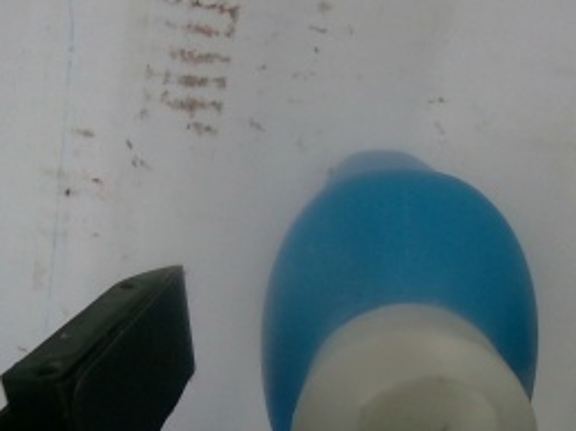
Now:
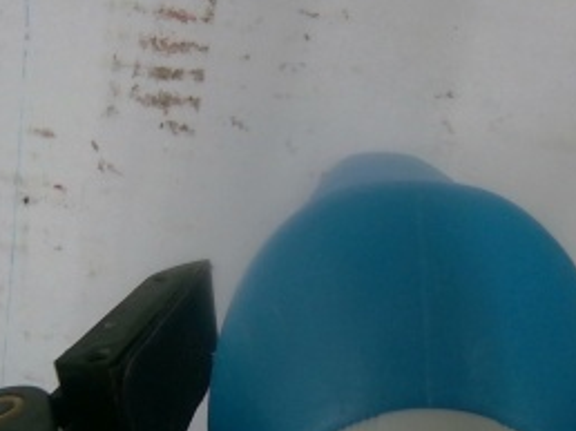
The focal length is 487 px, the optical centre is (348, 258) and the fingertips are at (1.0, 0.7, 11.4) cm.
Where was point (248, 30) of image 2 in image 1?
[265, 43]
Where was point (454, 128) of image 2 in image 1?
[445, 129]
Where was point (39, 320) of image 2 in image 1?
[76, 298]
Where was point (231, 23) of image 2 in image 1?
[249, 37]
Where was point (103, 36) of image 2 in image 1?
[138, 49]
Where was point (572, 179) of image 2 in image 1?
[548, 176]
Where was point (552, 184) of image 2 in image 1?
[530, 179]
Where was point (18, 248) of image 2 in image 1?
[60, 235]
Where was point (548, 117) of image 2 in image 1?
[527, 120]
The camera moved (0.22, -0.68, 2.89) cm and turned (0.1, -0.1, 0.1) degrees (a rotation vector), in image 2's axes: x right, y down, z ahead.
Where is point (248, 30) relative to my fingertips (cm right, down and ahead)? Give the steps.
Match in image 1: (265, 43)
Lens distortion: small
Corrected for the turn = (265, 43) rotated by (-0.1, 0.1, -0.1) degrees = (266, 44)
Disparity in x = 266 - 248 = 18 px
Pixels from centre = 266 - 348 = -82 px
Depth = (focal length * move right - pixels from centre * move ahead) / disparity = (487 * 0.22 - (-82) * 2.89) / 18 = (107.14 - (-236.98)) / 18 = 344.12 / 18 = 19.1 cm
Right of the camera = (x - centre x) * depth / focal length = (248 - 348) * 19.1 / 487 = -3.9 cm
Down from the camera = (y - centre y) * depth / focal length = (30 - 258) * 19.1 / 487 = -8.9 cm
From the fingertips = (right, down, depth) - fingertips = (-3.9, -8.9, 19.1) - (1.0, 0.7, 11.4) = (-4.9, -9.6, 7.7) cm
Would closing now pinch that exact spot? no
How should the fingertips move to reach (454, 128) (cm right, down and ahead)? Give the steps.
Match in image 1: (445, 129)
Lens distortion: small
Corrected for the turn = (445, 129) rotated by (-0.1, 0.1, -0.1) degrees = (446, 130)
Disparity in x = 446 - 454 = -8 px, too small to triangulate
Depth ~ 20.4 cm
Right of the camera = (x - centre x) * depth / focal length = (454 - 348) * 20.4 / 487 = 4.4 cm
Down from the camera = (y - centre y) * depth / focal length = (128 - 258) * 20.4 / 487 = -5.4 cm
From the fingertips = (right, down, depth) - fingertips = (4.4, -5.4, 20.4) - (1.0, 0.7, 11.4) = (3.4, -6.1, 9.0) cm
Would closing now pinch that exact spot? no
